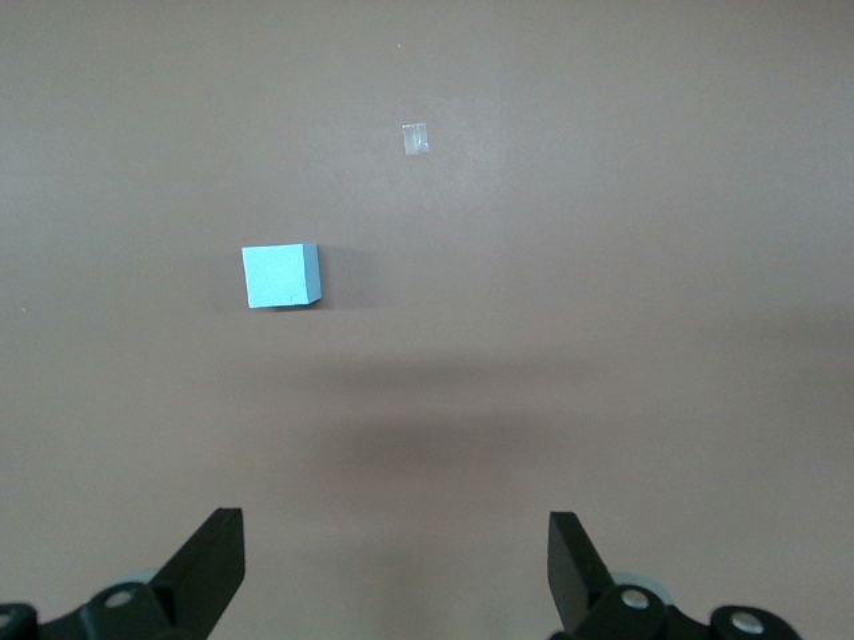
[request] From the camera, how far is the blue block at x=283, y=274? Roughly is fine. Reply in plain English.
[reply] From the viewpoint of this photo, the blue block at x=283, y=274 is 51 cm away.
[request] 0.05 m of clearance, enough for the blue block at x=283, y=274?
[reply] no
